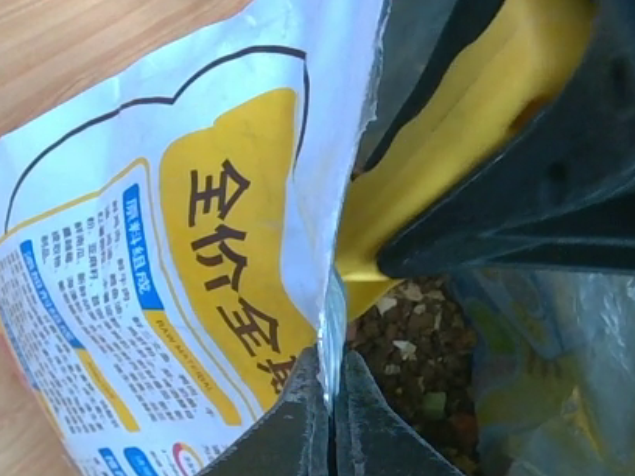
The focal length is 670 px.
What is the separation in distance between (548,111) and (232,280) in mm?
82

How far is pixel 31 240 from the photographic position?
21.8 cm

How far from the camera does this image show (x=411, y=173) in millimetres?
162

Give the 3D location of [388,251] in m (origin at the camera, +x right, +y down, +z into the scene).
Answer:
(0.019, 0.004, 0.181)

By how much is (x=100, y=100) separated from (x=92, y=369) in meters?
0.09

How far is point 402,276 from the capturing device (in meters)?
0.19

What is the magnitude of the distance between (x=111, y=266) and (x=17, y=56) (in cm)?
24.4

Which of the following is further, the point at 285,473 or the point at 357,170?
the point at 357,170

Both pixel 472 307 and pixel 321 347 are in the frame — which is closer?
pixel 321 347

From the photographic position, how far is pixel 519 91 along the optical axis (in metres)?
0.13

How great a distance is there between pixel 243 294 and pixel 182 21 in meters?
0.30

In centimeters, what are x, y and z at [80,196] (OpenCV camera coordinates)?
(-6.9, -1.2, 19.9)

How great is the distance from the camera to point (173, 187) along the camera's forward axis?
16.9cm

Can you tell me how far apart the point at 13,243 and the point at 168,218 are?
85 mm

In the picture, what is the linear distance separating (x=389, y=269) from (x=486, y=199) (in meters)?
0.05

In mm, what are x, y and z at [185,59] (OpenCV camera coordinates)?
(-33, -44, 173)

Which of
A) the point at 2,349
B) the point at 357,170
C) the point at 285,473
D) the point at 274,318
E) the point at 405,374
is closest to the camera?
the point at 285,473

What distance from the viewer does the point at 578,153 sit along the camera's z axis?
4.40 inches

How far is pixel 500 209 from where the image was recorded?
13.9cm

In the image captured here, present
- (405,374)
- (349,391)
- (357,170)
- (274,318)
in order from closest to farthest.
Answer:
1. (349,391)
2. (274,318)
3. (357,170)
4. (405,374)

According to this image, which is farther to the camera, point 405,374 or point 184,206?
point 405,374

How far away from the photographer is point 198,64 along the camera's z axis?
16.9 cm

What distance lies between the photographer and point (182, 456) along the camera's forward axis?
208 mm
